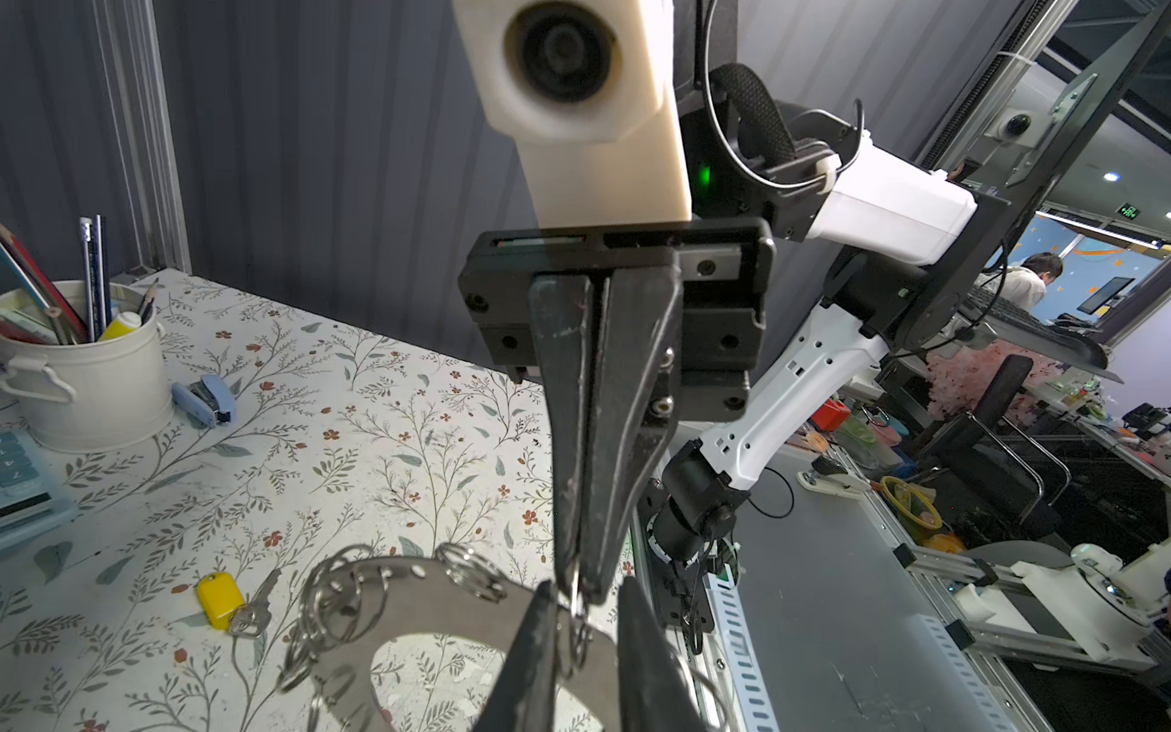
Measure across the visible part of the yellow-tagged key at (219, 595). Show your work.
Actual size ≈ 4.0 cm
Opposite edges: (209, 575), (231, 619)
Size in the image = √((231 − 209)² + (619 − 575)²) = 49 px
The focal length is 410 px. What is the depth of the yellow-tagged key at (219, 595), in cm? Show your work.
Depth = focal length × actual size ÷ size in the image = 410 × 4.0 ÷ 49 = 33.5 cm
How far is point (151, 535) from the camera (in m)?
0.345
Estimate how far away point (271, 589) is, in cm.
34.7
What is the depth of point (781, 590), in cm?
55.4
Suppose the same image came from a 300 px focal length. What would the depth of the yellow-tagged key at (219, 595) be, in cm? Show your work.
Depth = focal length × actual size ÷ size in the image = 300 × 4.0 ÷ 49 = 24.5 cm
